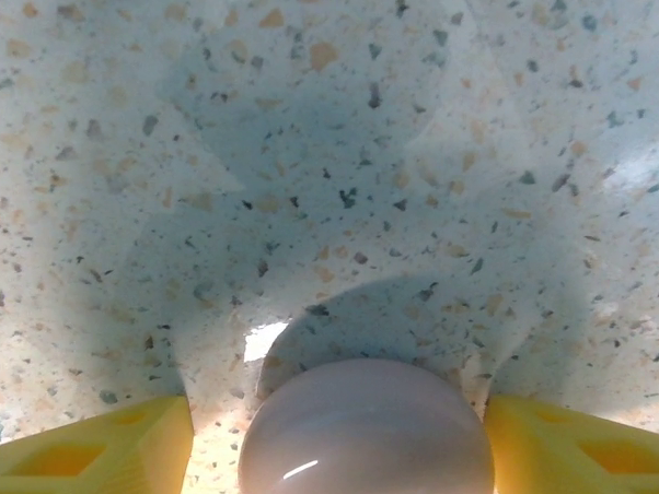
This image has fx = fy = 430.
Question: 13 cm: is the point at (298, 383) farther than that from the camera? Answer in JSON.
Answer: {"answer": false}

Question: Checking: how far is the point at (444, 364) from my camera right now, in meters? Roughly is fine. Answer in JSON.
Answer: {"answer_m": 0.09}

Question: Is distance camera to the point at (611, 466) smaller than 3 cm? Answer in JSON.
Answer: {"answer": false}

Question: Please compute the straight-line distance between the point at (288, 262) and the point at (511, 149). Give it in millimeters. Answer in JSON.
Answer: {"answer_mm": 43}

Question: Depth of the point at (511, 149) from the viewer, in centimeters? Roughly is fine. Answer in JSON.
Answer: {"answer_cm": 7}

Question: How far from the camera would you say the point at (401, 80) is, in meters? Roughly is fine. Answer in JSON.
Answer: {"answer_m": 0.07}

